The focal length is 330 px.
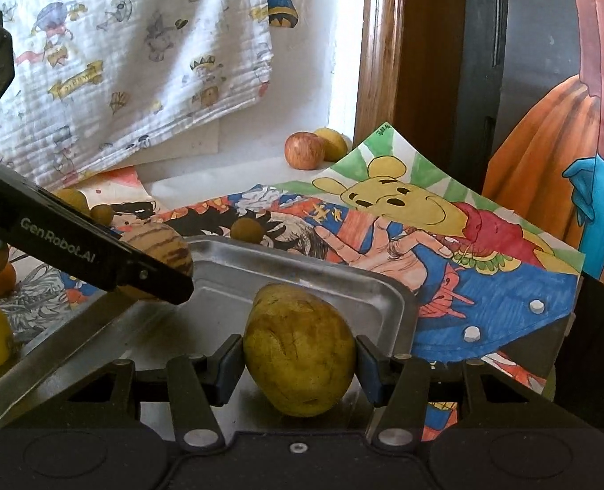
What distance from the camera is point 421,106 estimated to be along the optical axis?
53.4cm

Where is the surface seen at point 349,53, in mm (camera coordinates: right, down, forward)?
(84, -337, 511)

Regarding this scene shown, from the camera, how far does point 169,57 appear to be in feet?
1.19

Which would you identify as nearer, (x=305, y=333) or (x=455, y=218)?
(x=305, y=333)

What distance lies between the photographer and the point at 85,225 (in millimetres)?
111

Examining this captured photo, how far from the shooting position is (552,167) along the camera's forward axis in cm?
47.3

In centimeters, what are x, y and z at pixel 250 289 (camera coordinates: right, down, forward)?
(-3.6, 3.2, 23.5)

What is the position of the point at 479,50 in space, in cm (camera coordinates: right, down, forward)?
(35.4, -39.4, 51.1)

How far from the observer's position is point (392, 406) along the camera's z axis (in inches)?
2.58

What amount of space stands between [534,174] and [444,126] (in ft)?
0.68

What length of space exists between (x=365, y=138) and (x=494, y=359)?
452 millimetres

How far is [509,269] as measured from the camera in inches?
8.10

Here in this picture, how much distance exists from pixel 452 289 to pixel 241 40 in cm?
41.7

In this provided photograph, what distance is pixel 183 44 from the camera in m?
0.36

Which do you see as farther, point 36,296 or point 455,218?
point 455,218

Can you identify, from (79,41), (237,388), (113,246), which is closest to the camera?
(113,246)

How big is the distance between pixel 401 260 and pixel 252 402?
0.16 m

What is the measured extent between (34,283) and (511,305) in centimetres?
37.1

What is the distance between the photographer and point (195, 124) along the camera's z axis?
0.42 metres

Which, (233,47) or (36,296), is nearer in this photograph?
(36,296)

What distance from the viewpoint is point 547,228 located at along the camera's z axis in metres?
0.51

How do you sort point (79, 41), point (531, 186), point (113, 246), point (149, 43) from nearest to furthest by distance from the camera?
point (113, 246) → point (79, 41) → point (149, 43) → point (531, 186)

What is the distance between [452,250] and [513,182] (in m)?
0.45
